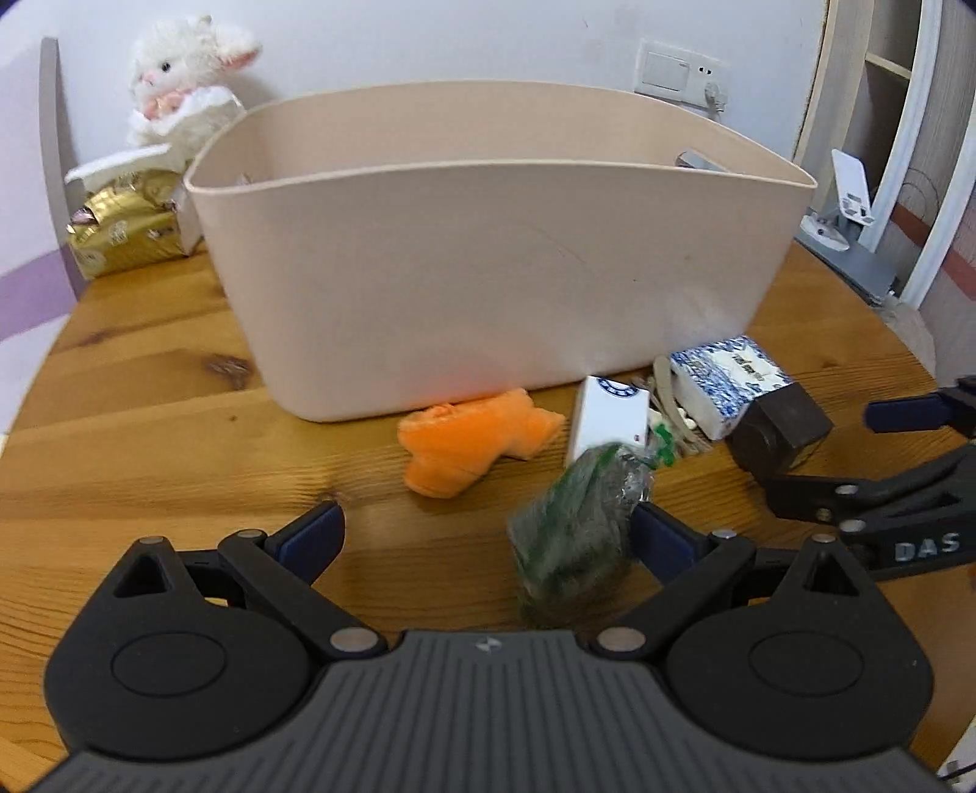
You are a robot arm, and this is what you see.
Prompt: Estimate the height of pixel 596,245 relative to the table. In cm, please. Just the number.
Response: 8.6

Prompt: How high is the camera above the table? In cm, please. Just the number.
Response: 15.5

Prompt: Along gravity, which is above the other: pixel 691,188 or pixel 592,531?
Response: pixel 691,188

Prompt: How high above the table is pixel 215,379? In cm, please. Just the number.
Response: 0.0

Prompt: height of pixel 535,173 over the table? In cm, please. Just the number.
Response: 11.4

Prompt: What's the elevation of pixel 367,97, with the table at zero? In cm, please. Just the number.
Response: 10.9

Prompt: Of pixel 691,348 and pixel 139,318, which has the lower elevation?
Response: pixel 139,318

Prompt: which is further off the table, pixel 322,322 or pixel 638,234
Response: pixel 638,234

